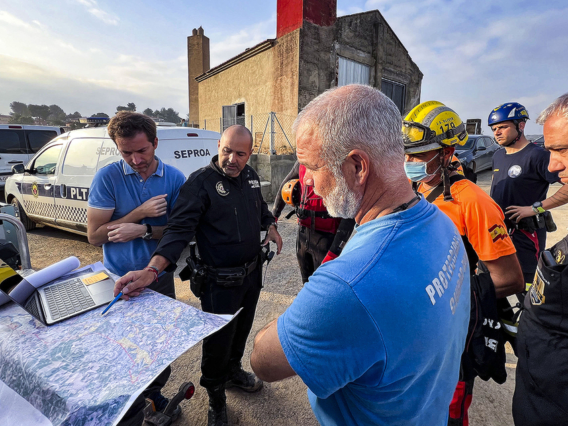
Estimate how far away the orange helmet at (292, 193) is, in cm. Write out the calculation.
Endpoints: (292, 179), (293, 206)
Physical span ≈ 29.9 cm
Span in pixels = sqrt((293 - 292)^2 + (206 - 179)^2) = 27 px
Focal length ≈ 290 px
Distance from the camera = focal length * physical span / span in pixels = 290 * 29.9 / 27 = 321.1 cm
